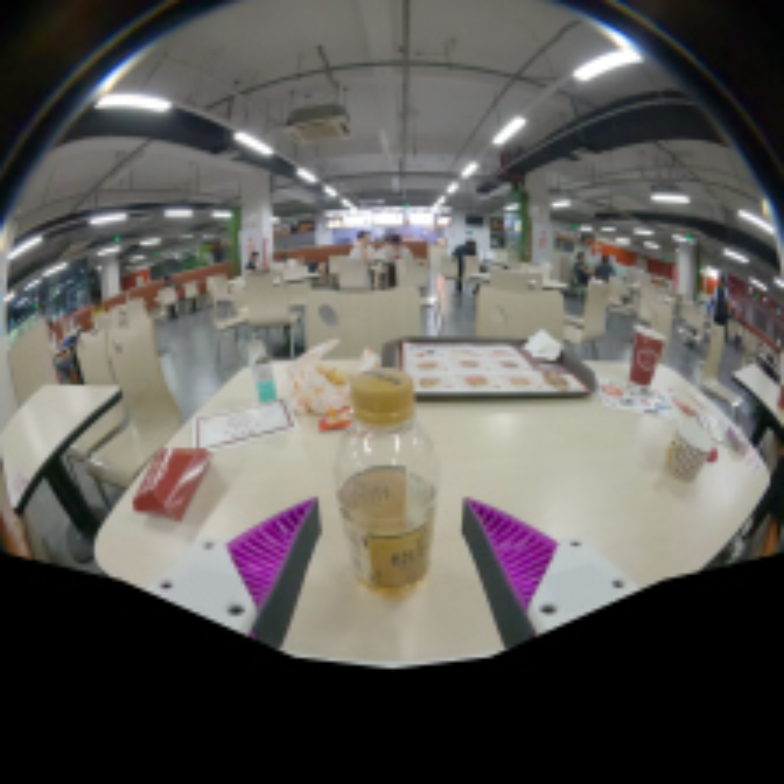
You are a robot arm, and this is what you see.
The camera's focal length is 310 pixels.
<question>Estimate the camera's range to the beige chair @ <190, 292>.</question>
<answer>518.6 cm</answer>
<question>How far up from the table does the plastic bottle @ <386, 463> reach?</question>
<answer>18.0 cm</answer>
